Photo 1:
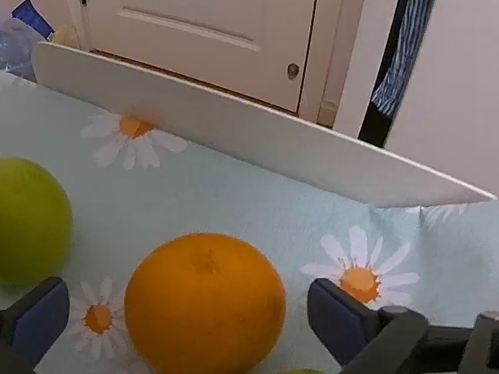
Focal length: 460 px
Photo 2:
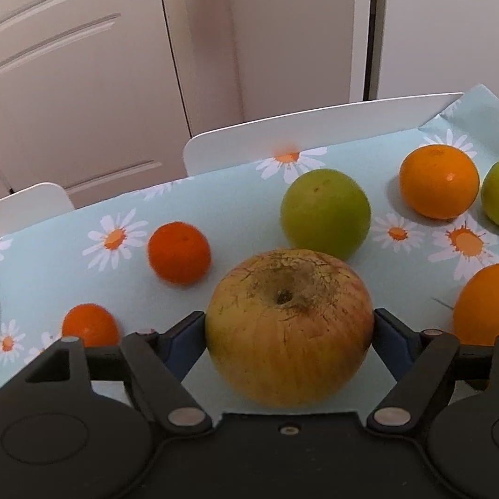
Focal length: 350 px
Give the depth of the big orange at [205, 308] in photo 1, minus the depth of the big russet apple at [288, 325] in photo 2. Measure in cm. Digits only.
2.8
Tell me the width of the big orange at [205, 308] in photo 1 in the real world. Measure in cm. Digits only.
5.7
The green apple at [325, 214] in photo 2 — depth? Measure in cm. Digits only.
18.8
